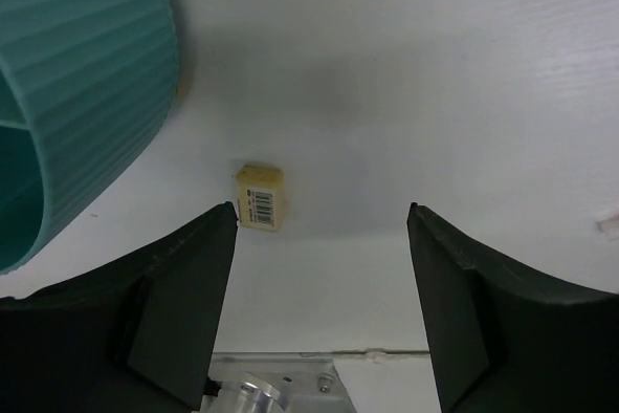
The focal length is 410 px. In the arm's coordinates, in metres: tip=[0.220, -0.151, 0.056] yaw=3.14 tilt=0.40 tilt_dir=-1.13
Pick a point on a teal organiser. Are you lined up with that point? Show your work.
Teal organiser: at (89, 40)
Spot straight below the gripper: (344, 146)
Error right in the image ≈ -0.063 m
Error up in the image ≈ 0.063 m
Image right, in the arm's axes = (cos(yaw), sin(yaw)) = (cos(3.14), sin(3.14)) = (-1.000, 0.002)
Image up, in the arm's axes = (-sin(yaw), cos(yaw)) = (-0.002, -1.000)
Move = error right × image right + error up × image up = -0.063 × (-1.000, 0.002) + 0.063 × (-0.002, -1.000) = (0.063, -0.063) m
New position = tip + move = (0.220, -0.151) + (0.063, -0.063) = (0.283, -0.214) m
Distance to move = √(0.063² + (-0.063)²) = 0.089 m
Lined up (within 0.02 m)? 0.089 ≥ 0.02, so no
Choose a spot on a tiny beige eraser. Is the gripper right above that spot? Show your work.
Tiny beige eraser: at (259, 182)
Spot straight below the gripper: (344, 146)
Error right in the image ≈ -0.042 m
Error up in the image ≈ -0.020 m
Image right, in the arm's axes = (cos(yaw), sin(yaw)) = (cos(3.14), sin(3.14)) = (-1.000, 0.002)
Image up, in the arm's axes = (-sin(yaw), cos(yaw)) = (-0.002, -1.000)
Move = error right × image right + error up × image up = -0.042 × (-1.000, 0.002) + (-0.020) × (-0.002, -1.000) = (0.042, 0.020) m
New position = tip + move = (0.220, -0.151) + (0.042, 0.020) = (0.262, -0.131) m
Distance to move = √(0.042² + 0.020²) = 0.047 m
Lined up (within 0.02 m)? 0.047 ≥ 0.02, so no
